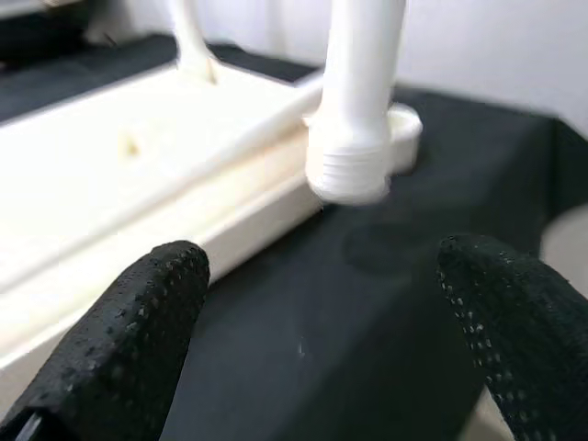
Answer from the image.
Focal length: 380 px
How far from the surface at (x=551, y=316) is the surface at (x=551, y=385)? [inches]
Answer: 0.5 inches
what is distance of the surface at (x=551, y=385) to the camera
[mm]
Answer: 63 millimeters
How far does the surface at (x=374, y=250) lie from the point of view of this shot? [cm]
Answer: 23.2 centimeters
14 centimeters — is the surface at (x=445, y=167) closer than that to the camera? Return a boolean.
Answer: False
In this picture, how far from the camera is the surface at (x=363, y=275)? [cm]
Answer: 21.9 centimeters
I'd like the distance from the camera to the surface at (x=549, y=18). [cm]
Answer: 34.1 centimeters
